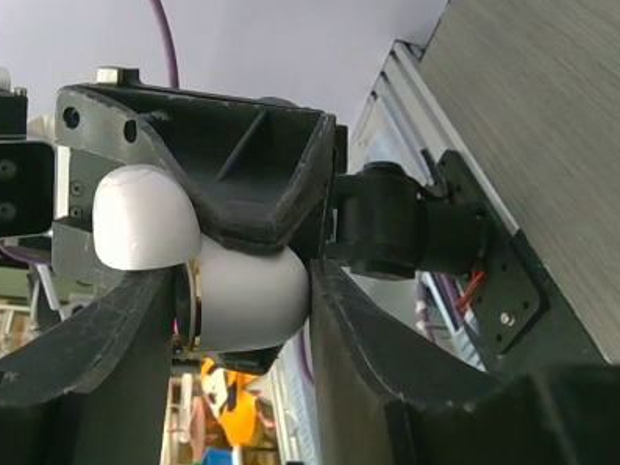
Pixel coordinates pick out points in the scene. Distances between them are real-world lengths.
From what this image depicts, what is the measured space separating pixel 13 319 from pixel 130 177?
4.558 m

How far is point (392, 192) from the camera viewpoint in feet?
1.573

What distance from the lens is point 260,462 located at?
9.603 ft

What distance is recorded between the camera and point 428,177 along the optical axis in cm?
62.9

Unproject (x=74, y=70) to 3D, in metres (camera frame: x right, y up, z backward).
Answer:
(-0.280, 0.192, -0.694)

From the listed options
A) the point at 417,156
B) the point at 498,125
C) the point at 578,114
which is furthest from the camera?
the point at 417,156

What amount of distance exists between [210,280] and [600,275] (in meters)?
0.368

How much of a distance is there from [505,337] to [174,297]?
417mm

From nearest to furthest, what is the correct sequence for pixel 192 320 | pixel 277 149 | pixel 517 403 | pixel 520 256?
pixel 517 403
pixel 192 320
pixel 277 149
pixel 520 256

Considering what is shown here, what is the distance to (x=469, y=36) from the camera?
0.604 m

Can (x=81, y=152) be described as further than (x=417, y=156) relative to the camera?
No

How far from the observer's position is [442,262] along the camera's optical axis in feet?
1.712

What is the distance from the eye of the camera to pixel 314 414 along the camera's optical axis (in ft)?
2.770

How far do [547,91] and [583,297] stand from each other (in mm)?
165

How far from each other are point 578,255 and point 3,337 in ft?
14.182

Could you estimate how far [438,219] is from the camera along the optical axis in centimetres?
51.2

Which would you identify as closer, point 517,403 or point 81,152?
point 517,403

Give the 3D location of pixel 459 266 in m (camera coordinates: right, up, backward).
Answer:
(0.124, -0.027, -0.527)

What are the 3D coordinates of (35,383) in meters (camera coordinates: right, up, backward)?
(-0.031, -0.017, -0.067)

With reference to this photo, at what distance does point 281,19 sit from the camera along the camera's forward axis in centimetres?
70.2

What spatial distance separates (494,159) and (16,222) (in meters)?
0.419

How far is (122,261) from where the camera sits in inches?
4.84

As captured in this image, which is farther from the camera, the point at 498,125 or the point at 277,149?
the point at 498,125
